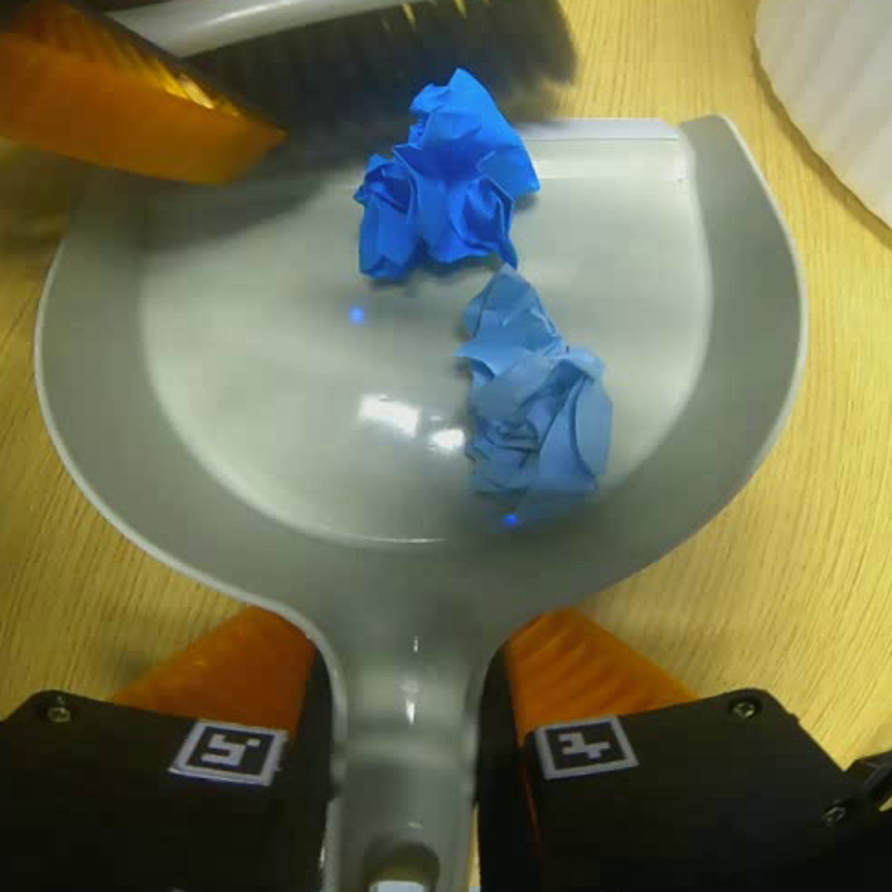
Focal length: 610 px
**Which side of the frame, right or left, holds the grey plastic dustpan?
(1) right
(2) left**
2

**To move the grey plastic dustpan to the centre of the picture, should it be slid right or left?
(1) right
(2) left**
1

